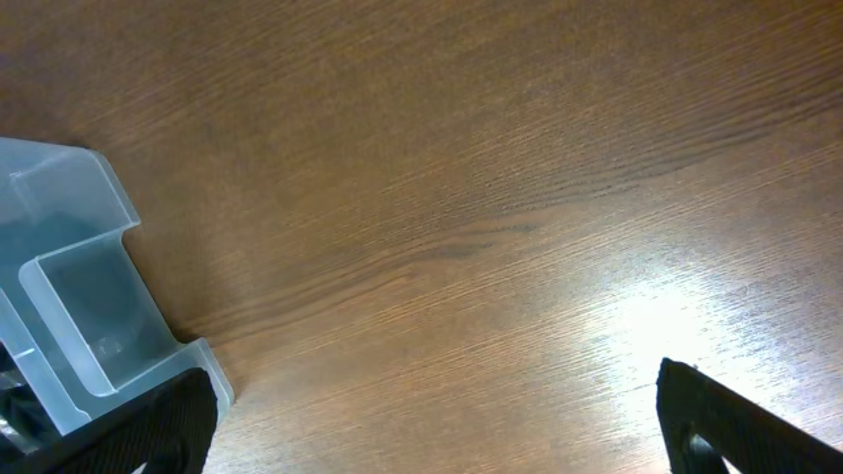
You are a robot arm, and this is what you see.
The distance between the camera and the container at <95, 349> comes out to 26.1 centimetres.
Compared with the fingertips, the container at <95, 349> sits off to the side by 20.0 centimetres left.
